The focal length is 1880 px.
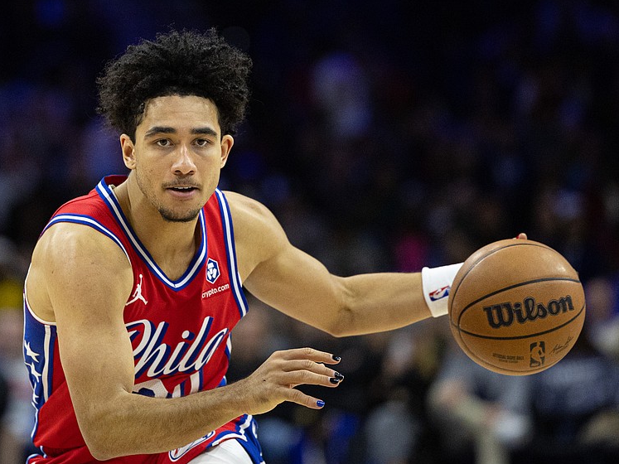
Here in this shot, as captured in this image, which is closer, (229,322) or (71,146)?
(229,322)

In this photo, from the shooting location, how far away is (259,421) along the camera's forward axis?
585 inches

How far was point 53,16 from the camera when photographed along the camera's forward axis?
23051 millimetres

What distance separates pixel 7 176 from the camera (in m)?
19.6

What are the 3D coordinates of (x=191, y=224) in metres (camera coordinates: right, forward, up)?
(-0.47, 7.46, 0.03)

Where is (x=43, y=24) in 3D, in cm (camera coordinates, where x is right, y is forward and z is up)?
(-319, 2260, 249)

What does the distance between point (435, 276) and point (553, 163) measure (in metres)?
10.1

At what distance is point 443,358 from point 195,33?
6.81 meters

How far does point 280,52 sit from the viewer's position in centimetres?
2336

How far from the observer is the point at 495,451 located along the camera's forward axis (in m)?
13.7

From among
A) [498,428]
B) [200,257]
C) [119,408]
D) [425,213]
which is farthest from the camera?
[425,213]

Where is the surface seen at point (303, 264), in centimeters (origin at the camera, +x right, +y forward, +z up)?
(-3, 839, -15)

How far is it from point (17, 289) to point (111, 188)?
32.3ft

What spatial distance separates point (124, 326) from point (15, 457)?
771 cm

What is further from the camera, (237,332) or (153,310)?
(237,332)

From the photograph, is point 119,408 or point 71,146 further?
point 71,146

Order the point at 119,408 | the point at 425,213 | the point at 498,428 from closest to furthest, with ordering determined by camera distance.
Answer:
the point at 119,408, the point at 498,428, the point at 425,213

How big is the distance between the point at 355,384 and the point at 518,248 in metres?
7.18

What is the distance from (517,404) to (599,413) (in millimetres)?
653

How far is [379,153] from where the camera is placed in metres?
20.5

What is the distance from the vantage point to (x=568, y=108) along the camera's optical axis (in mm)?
19401

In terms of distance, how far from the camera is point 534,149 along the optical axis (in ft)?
61.6

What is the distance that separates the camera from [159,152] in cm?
691
